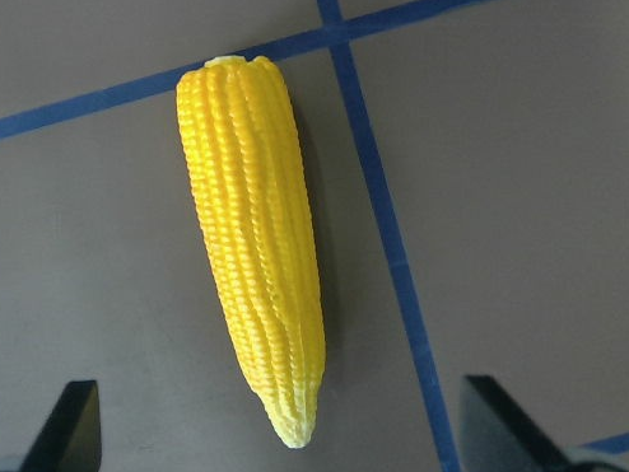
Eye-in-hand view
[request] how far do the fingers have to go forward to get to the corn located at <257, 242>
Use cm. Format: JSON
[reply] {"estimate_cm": 8.9}
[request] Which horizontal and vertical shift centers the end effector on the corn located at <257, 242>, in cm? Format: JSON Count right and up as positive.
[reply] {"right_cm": 0.0, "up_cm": 2.2}
